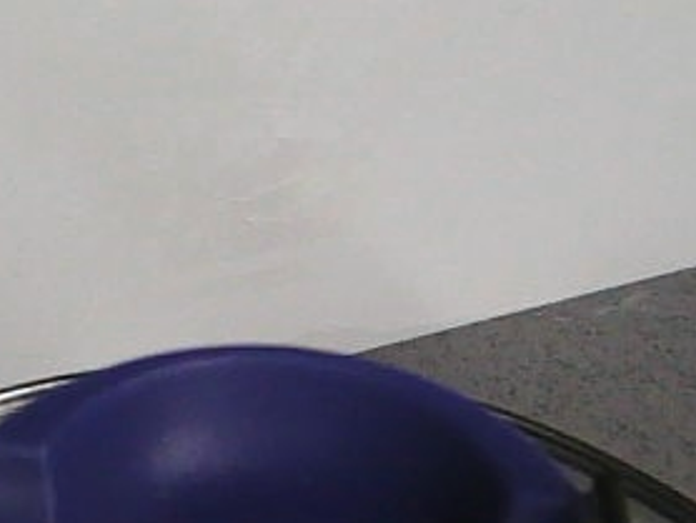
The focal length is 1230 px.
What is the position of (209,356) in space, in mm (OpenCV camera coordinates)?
(-14, 9, 120)

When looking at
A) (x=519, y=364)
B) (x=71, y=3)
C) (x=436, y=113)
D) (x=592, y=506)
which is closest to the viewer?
(x=592, y=506)

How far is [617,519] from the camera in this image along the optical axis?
0.112 meters

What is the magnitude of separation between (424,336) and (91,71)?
179mm

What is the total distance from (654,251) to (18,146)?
27.1 centimetres

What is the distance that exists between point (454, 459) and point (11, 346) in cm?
31.1

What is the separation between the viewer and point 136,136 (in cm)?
38.6

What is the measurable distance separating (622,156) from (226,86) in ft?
0.554

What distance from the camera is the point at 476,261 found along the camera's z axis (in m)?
0.475

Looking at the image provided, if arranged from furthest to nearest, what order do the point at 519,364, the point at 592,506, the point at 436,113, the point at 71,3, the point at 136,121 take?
1. the point at 519,364
2. the point at 436,113
3. the point at 136,121
4. the point at 71,3
5. the point at 592,506

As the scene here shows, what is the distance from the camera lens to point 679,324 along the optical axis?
1.637 feet

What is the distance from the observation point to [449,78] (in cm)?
43.0

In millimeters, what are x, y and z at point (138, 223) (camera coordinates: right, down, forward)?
(-69, -12, 400)

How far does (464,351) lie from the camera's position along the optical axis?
477 millimetres

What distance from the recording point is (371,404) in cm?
12.1

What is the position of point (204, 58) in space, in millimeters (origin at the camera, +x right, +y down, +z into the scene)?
(-45, -64, 386)

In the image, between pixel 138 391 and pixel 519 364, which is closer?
pixel 138 391

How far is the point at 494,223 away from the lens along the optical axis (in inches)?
18.49

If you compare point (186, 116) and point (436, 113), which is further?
point (436, 113)

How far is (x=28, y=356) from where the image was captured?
407 mm

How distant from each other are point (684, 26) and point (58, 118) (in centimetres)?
23.4

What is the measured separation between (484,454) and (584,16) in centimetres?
35.0

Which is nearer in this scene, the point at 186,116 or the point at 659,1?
the point at 186,116
